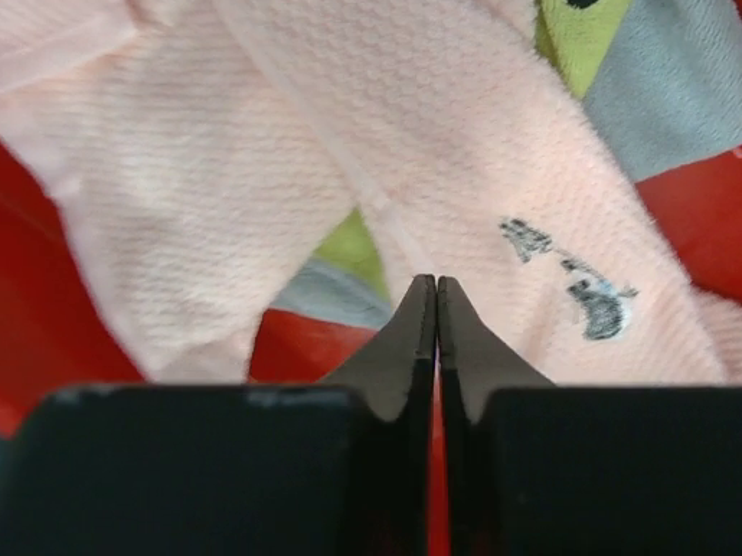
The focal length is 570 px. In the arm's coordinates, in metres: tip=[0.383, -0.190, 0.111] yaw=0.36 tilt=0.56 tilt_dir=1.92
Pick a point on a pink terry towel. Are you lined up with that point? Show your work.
Pink terry towel: pixel (329, 58)
Where the gripper would land: (436, 214)
Error right in the picture ≈ -0.035 m
Error up in the picture ≈ 0.057 m
Picture right, in the arm's axes = (cos(yaw), sin(yaw)) = (cos(0.36), sin(0.36)) = (0.936, 0.352)
Picture up, in the arm's axes = (-sin(yaw), cos(yaw)) = (-0.352, 0.936)
Move = error right * picture right + error up * picture up = -0.035 * (0.936, 0.352) + 0.057 * (-0.352, 0.936) = (-0.053, 0.041) m
New position = tip + move = (0.383, -0.190) + (-0.053, 0.041) = (0.330, -0.149) m
Distance to move = sqrt((-0.053)^2 + 0.041^2) = 0.067 m
Lined up (within 0.02 m)? 0.067 >= 0.02, so no
